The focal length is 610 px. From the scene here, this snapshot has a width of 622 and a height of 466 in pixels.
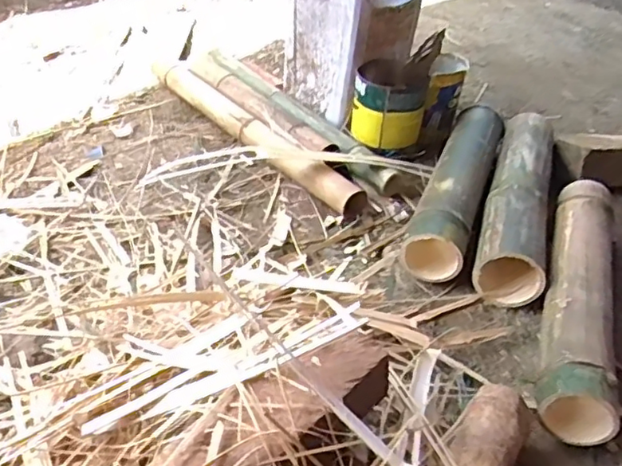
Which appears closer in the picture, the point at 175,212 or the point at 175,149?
the point at 175,212

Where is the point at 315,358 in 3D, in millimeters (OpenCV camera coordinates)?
(4, 161, 783)

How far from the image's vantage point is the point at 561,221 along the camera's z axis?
4.236 ft

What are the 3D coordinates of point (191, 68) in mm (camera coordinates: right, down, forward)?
(-366, -504, 1830)

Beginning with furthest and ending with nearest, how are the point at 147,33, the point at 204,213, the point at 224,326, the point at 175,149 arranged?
the point at 147,33
the point at 175,149
the point at 204,213
the point at 224,326

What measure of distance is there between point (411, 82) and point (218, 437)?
1054 mm

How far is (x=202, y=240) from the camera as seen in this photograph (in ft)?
4.139

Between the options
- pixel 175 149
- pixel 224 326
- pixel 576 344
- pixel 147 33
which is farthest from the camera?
pixel 147 33

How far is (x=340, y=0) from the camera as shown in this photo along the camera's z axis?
4.975 ft

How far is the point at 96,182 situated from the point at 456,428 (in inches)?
37.34

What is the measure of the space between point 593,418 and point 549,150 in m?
0.773

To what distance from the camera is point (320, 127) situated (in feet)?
5.163

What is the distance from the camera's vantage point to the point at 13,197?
4.311 ft

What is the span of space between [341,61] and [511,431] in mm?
1033

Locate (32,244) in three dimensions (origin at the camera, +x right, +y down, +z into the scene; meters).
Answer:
(-0.566, 0.024, 1.184)

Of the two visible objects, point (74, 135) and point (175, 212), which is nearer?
point (175, 212)

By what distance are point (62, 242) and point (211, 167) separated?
0.423m

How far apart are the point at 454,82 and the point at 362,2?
0.305 m

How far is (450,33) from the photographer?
255.9 centimetres

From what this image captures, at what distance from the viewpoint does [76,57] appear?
207.1cm

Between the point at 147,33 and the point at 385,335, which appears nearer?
the point at 385,335

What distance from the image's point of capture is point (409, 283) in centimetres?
120.6

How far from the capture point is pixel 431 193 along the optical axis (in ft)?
4.175
